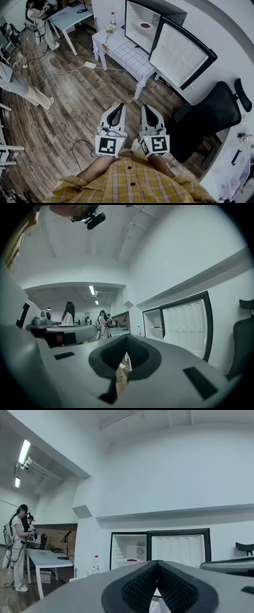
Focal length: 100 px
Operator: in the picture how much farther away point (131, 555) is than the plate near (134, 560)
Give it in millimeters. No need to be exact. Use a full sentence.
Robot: How much farther point (131, 555) is than the plate near (134, 560) from the camera: 140 mm.
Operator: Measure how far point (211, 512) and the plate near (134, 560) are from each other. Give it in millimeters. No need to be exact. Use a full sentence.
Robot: Measured in 3D, the distance from point (211, 512) to the plate near (134, 560) is 927 mm.
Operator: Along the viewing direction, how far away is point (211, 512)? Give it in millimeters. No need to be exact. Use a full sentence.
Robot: The z-distance from the camera to point (211, 512) is 754 mm.
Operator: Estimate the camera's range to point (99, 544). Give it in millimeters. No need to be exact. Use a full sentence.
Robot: Point (99, 544) lies at roughly 1424 mm from the camera.
